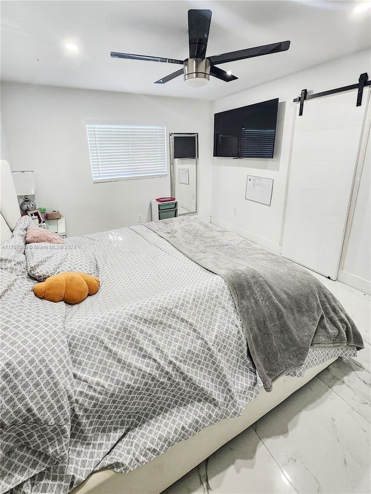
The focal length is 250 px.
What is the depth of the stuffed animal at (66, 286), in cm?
135.2
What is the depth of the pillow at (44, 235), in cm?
198.6
